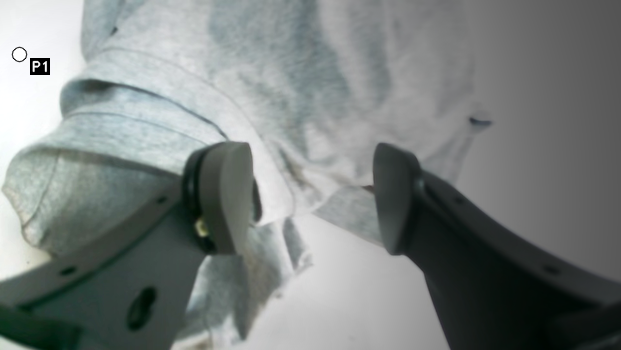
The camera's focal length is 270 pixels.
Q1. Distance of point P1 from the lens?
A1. About 0.219 metres.

